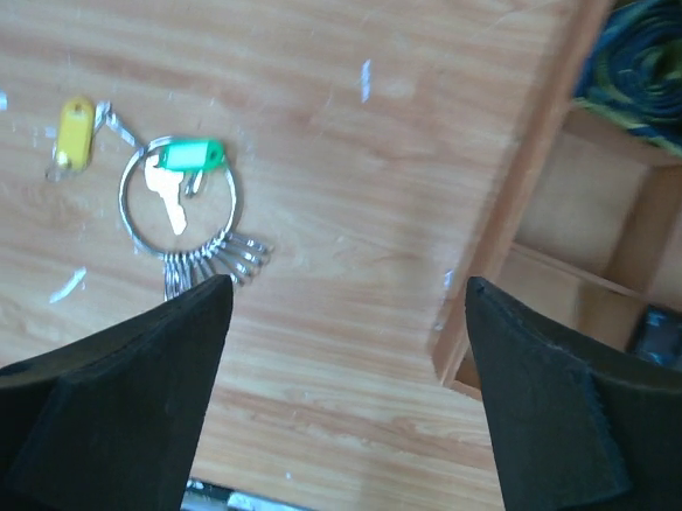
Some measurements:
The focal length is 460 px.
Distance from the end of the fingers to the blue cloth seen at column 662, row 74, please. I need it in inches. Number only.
9.3
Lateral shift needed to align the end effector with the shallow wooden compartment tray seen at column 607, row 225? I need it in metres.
0.165 right
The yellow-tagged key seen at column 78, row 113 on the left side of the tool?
Yes.
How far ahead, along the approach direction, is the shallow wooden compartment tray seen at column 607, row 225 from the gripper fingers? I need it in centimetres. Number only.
11.2
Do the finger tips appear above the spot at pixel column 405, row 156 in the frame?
No.
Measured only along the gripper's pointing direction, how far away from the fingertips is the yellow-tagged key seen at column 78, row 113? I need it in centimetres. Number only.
17.6
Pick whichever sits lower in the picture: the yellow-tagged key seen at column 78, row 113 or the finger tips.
The finger tips.
